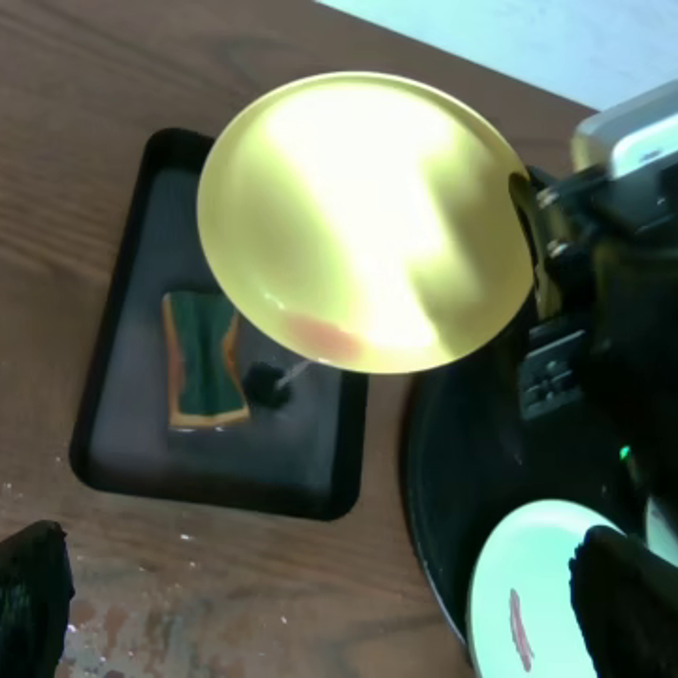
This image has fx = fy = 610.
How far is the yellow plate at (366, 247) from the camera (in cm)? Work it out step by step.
True size ≈ 15.2 cm
Opposite edges: (355, 72), (372, 371)
Size in the image = √((372 − 355)² + (371 − 72)²) = 299 px
Distance = focal length × true size / size in the image = 610 × 15.2 / 299 = 31.0 cm
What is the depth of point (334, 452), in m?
0.457
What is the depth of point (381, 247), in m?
0.333
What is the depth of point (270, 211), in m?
0.323
